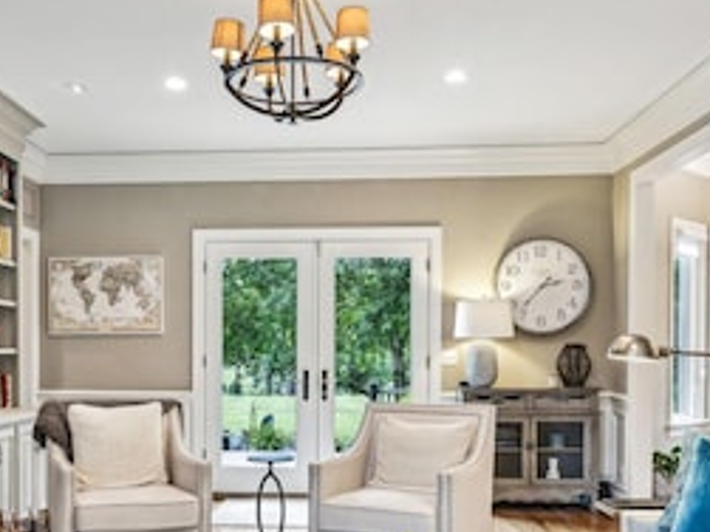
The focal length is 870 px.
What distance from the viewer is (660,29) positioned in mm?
4423

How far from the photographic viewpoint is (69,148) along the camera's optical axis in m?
6.71

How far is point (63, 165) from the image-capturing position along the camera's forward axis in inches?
271

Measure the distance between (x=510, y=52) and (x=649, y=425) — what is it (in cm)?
296

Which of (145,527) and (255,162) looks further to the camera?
(255,162)

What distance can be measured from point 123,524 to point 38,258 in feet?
11.4

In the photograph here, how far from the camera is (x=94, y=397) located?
6201mm

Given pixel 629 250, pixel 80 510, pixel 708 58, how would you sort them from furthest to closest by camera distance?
pixel 629 250 > pixel 708 58 > pixel 80 510

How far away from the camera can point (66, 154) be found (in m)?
6.86

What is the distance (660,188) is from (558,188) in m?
0.74

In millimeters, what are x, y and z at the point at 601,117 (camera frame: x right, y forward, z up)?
(1579, 5989, 928)

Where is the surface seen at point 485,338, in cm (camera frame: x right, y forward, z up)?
(96, 659, -56)

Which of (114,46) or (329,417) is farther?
(329,417)

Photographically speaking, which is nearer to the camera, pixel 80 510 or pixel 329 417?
pixel 80 510

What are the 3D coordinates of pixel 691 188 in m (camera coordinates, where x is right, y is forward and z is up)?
(2.56, 7.05, 0.56)

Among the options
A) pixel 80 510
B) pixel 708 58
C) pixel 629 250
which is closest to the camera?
pixel 80 510

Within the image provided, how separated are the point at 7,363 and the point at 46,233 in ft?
5.26

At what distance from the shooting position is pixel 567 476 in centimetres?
637

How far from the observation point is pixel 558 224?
679 cm

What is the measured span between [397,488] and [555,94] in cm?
256

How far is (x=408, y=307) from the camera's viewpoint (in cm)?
677

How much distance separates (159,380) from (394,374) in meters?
1.85

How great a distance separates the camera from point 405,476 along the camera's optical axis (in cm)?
444
